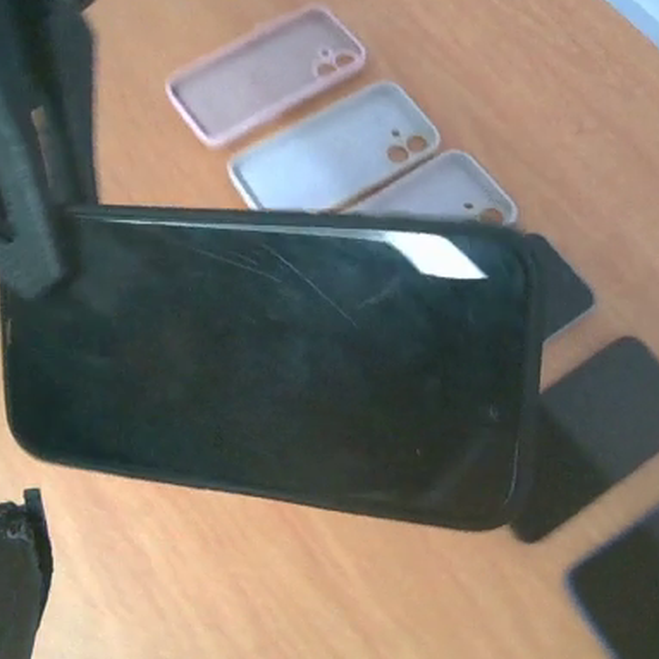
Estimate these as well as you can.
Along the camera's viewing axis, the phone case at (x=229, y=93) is 53.1 cm out.
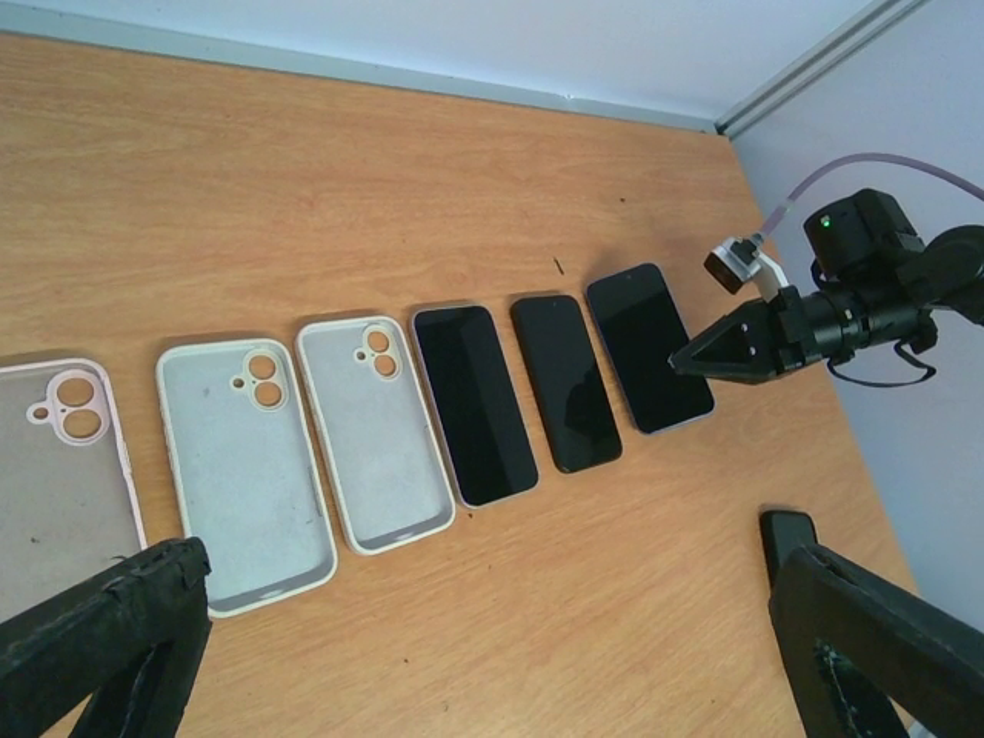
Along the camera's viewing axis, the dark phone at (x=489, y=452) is 43.3 cm out.
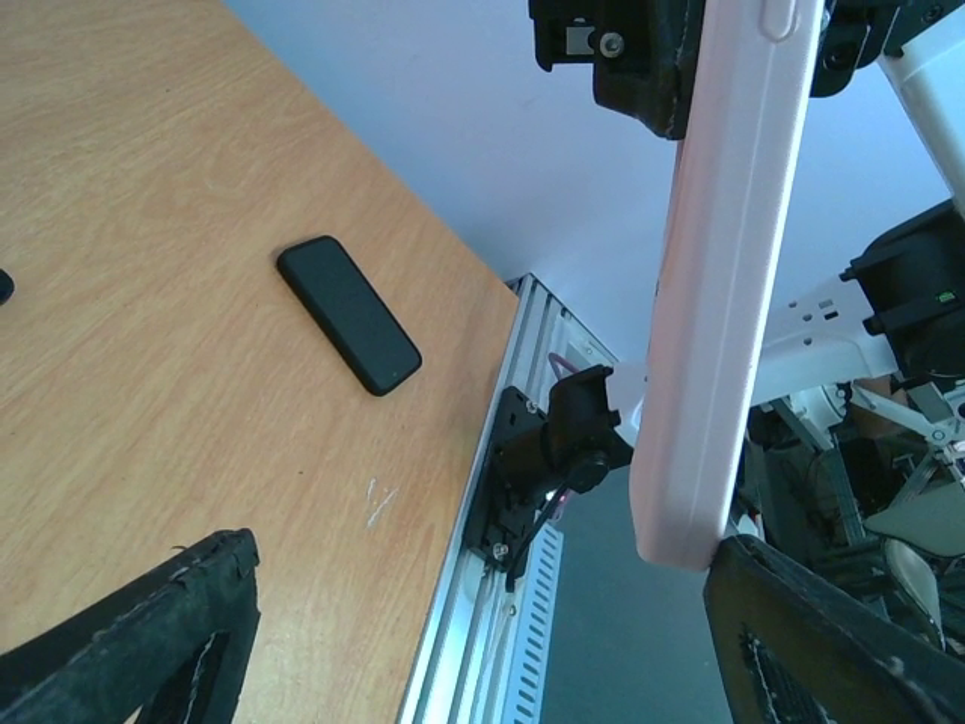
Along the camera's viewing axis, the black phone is 51.5 cm out.
